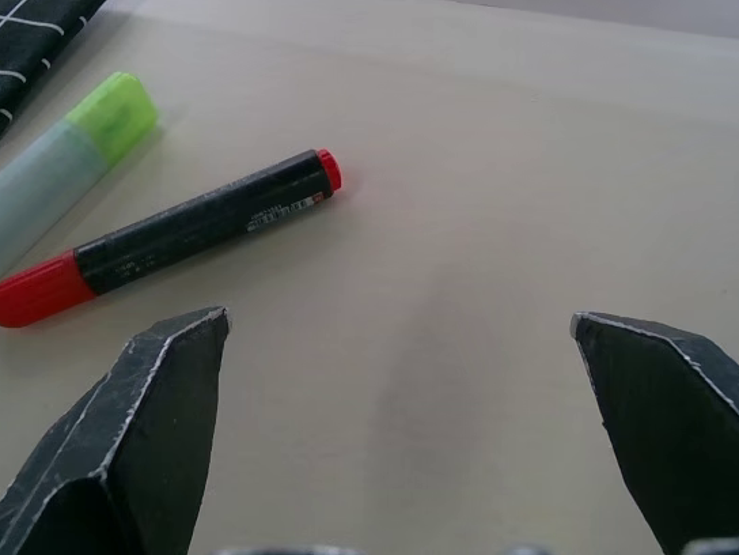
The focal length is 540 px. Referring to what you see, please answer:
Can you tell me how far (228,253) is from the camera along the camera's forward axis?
0.18 metres

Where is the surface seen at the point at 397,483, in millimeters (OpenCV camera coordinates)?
(7, 51, 133)

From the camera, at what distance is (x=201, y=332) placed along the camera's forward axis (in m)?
0.09

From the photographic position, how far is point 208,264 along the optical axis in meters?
0.18

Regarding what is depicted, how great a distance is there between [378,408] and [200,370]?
0.07 meters

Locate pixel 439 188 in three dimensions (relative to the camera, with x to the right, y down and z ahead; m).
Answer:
(0.025, -0.032, 0.191)

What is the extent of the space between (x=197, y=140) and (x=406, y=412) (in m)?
0.14

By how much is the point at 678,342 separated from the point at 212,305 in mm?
135

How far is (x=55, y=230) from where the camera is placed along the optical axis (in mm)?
196

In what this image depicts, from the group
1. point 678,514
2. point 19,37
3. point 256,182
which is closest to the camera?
point 678,514

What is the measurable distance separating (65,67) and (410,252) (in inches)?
8.04

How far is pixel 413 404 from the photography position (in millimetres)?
145

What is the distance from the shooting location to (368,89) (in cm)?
22.5

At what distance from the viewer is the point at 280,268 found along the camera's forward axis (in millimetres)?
177

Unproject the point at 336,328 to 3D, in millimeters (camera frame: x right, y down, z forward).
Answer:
(-10, 15, 162)

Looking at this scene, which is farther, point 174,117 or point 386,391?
point 174,117

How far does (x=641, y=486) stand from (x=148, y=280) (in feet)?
0.52

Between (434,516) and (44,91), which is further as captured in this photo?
(44,91)

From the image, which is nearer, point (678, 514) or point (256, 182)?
point (678, 514)

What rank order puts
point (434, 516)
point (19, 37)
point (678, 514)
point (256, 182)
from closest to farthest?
point (678, 514)
point (434, 516)
point (256, 182)
point (19, 37)

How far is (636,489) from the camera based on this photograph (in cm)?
8.0

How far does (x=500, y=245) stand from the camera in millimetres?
174
